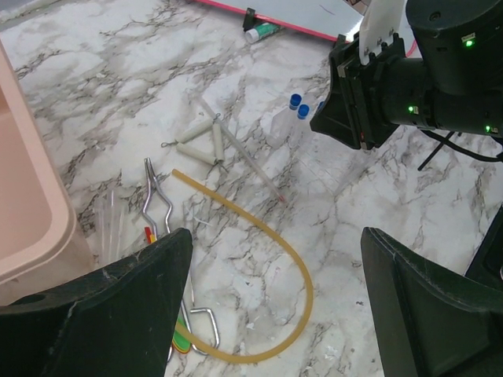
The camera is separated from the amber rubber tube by 0.354 m.
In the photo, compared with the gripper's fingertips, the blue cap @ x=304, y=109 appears higher.
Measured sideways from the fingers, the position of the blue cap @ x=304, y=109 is 0.021 m to the right.
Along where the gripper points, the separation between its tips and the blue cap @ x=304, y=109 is 0.256 m.
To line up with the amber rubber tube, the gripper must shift left.
